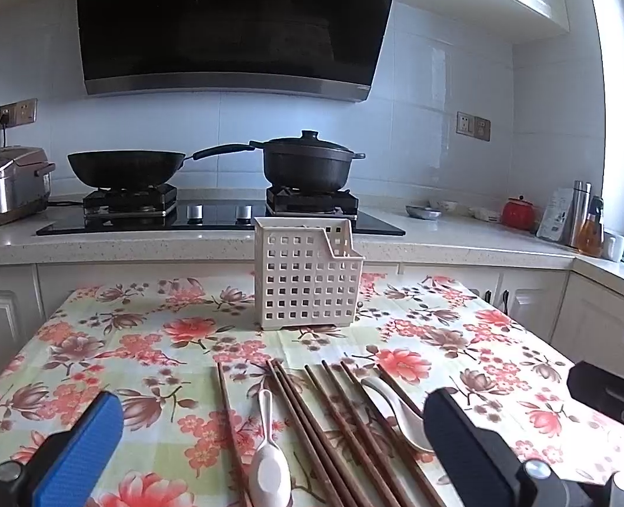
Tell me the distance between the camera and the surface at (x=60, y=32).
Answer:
88.2 cm.
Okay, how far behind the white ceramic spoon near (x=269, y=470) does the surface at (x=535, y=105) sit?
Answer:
97.6 cm.
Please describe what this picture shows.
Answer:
The picture shows a kitchen in which chopsticks, white spoons and a perforated holder rest on a table with a floral covering, in front of a stove bearing a wok and a pot, with dark gripper parts visible at the lower edges.
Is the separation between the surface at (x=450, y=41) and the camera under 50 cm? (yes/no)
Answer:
No.
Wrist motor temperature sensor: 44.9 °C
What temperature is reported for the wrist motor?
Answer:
The wrist motor temperature is reported as 44.9 °C.
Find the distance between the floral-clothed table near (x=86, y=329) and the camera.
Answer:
44.9 cm.
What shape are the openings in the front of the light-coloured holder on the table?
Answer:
The openings are approximately square.
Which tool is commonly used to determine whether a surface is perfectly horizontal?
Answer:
A spirit level.
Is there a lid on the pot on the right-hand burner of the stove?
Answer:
Yes, there is.
